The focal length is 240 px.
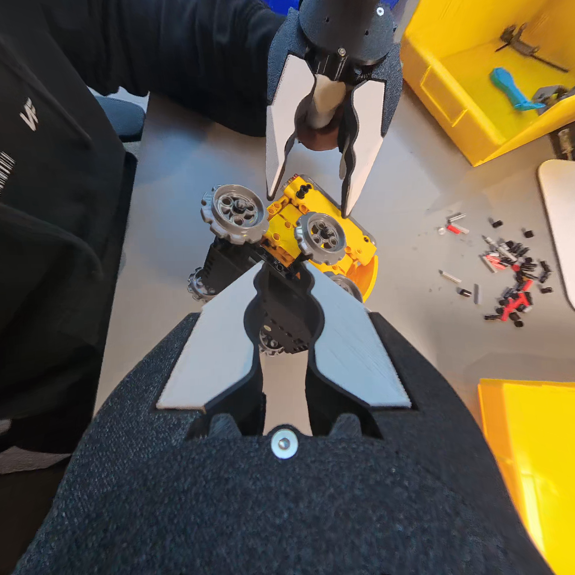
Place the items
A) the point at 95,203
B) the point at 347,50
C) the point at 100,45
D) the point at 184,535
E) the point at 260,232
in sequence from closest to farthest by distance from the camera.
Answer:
the point at 184,535, the point at 260,232, the point at 347,50, the point at 95,203, the point at 100,45

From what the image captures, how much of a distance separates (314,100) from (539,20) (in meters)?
0.508

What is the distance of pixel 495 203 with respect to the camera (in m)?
0.321

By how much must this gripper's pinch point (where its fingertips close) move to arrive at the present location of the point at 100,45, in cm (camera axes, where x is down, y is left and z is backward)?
(-26.1, 21.3, -12.2)

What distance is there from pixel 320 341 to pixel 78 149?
1.013ft

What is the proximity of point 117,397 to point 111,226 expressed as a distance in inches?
10.74

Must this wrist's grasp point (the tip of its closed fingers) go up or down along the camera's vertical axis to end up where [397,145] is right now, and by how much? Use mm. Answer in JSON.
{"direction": "up", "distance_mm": 184}

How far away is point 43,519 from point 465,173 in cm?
65.1

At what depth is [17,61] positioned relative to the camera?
19.4cm

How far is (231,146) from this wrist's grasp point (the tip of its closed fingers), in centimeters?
25.1

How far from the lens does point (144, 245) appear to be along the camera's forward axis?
0.917 feet

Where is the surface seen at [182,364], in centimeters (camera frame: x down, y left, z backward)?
(2.3, 3.2, -7.3)

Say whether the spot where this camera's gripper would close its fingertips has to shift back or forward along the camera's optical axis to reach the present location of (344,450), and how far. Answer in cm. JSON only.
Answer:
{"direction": "back", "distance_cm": 10.2}

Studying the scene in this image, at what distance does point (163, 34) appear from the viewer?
26.0cm

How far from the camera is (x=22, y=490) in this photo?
26.5 centimetres

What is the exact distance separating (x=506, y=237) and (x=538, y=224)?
0.172 feet

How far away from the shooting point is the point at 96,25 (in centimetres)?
26.1

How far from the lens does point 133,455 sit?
2.08 inches

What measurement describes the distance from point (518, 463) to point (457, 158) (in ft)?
1.166

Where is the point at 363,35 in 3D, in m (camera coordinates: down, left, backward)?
(-0.183, -0.055, -0.175)

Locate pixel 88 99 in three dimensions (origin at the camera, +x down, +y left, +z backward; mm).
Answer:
(-203, 215, -261)

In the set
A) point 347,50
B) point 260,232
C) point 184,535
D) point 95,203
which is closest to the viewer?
point 184,535

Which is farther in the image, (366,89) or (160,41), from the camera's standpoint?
(160,41)

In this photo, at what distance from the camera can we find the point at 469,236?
307 millimetres

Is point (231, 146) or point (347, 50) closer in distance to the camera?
point (347, 50)

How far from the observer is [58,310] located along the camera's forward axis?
0.225 metres

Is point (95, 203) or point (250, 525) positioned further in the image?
point (95, 203)
